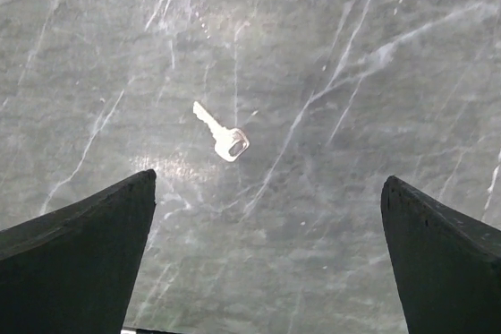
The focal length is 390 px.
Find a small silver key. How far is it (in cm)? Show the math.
Location: (230, 138)
Endpoints: (193, 112), (242, 152)
Size in the image = √((242 − 193)² + (152 − 112)²) = 63 px
Physical size ≈ 4.9 cm
Distance from the camera = focal length × physical size / size in the image = 390 × 4.9 / 63 = 30.3 cm
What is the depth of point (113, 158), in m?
0.30
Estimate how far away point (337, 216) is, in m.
0.32
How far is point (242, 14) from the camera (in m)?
0.28
